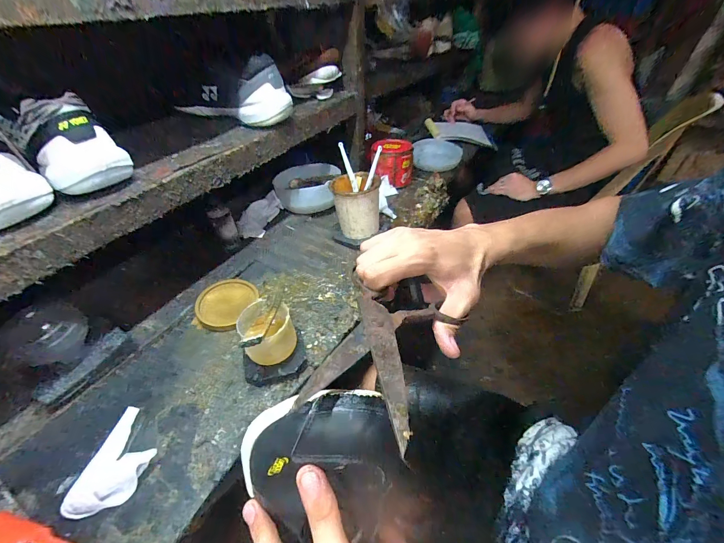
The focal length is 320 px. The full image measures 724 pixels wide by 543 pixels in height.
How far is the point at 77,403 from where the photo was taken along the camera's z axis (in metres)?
0.393

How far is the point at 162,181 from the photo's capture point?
1.318 ft

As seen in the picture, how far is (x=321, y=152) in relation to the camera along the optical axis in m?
0.708

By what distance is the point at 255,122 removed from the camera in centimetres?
52.9

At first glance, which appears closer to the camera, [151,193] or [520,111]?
[151,193]

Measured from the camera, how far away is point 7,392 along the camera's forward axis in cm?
39.3

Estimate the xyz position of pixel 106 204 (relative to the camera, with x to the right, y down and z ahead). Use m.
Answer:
(-0.289, -0.075, 0.357)

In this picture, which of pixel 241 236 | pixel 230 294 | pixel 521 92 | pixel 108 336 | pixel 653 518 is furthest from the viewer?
pixel 521 92

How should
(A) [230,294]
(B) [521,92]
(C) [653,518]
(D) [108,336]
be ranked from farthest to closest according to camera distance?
(B) [521,92] > (A) [230,294] > (D) [108,336] > (C) [653,518]

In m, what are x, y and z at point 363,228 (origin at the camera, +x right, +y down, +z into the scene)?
(0.003, -0.082, 0.601)

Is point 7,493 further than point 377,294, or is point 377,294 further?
point 7,493

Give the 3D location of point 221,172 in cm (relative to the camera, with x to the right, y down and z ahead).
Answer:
(-20.8, -14.6, 46.9)

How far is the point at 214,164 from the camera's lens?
0.455 m

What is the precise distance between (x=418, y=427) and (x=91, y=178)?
1.797 feet

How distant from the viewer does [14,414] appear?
1.251ft

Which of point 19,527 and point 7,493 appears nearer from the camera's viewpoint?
point 19,527

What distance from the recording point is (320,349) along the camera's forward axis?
18.03 inches

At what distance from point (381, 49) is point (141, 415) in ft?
3.316

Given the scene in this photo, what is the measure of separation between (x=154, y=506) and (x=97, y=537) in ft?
0.162

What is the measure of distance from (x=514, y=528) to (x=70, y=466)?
1.627ft

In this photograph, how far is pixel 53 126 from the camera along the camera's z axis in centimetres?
31.8

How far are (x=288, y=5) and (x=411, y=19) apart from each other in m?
0.568

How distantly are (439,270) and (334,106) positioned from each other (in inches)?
21.32
